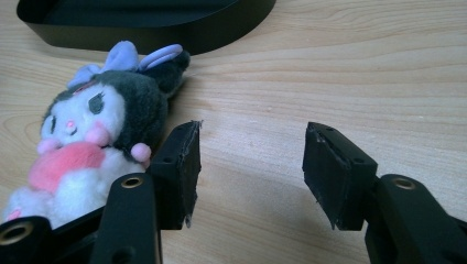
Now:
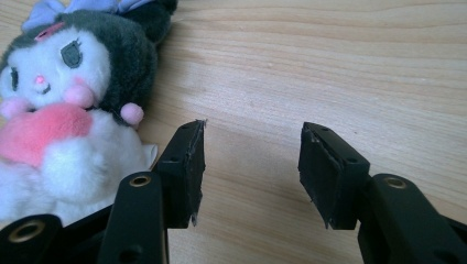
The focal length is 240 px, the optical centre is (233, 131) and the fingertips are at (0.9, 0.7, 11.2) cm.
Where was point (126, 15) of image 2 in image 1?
[144, 73]
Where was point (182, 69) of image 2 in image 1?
[191, 115]
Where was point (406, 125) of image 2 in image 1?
[406, 163]
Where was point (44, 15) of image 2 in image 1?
[83, 76]
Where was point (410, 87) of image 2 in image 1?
[407, 124]
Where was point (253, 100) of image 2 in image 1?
[253, 141]
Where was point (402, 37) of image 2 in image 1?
[396, 79]
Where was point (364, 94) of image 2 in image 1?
[360, 132]
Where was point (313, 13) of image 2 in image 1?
[309, 63]
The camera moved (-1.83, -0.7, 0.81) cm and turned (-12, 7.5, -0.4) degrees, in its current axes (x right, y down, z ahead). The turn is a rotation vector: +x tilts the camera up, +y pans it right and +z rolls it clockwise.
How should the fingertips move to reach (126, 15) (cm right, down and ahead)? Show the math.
In image 1: (144, 73)
Lens distortion: small
Without the rotation = (144, 73) rotated by (12, -7.5, 0.4) degrees = (98, 9)
Parallax in x = 98 − 126 = -28 px
Pixels from centre = 98 − 233 = -135 px
Depth = (focal length × move right − pixels from centre × move ahead) / parallax = (240 × (-1.83) − (-135) × 0.81) / (-28) = (-439.2 − (-109.35)) / (-28) = -329.85 / (-28) = 11.8 cm
Right of the camera = (x − centre x) × depth / focal length = (126 − 233) × 11.8 / 240 = -5.3 cm
Down from the camera = (y − centre y) × depth / focal length = (15 − 131) × 11.8 / 240 = -5.7 cm
From the fingertips = (right, down, depth) − fingertips = (-5.3, -5.7, 11.8) − (0.9, 0.7, 11.2) = (-6.2, -6.4, 0.6) cm
Would closing now pinch that exact spot? no
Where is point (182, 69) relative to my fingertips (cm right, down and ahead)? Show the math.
In image 1: (191, 115)
Lens distortion: small
Without the rotation = (191, 115) rotated by (12, -7.5, 0.4) degrees = (156, 61)
Parallax in x = 156 − 182 = -26 px
Pixels from centre = 156 − 233 = -77 px
Depth = (focal length × move right − pixels from centre × move ahead) / parallax = (240 × (-1.83) − (-77) × 0.81) / (-26) = (-439.2 − (-62.37)) / (-26) = -376.83 / (-26) = 14.5 cm
Right of the camera = (x − centre x) × depth / focal length = (182 − 233) × 14.5 / 240 = -3.1 cm
Down from the camera = (y − centre y) × depth / focal length = (69 − 131) × 14.5 / 240 = -3.7 cm
From the fingertips = (right, down, depth) − fingertips = (-3.1, -3.7, 14.5) − (0.9, 0.7, 11.2) = (-4.0, -4.4, 3.3) cm
Would closing now pinch that exact spot? no
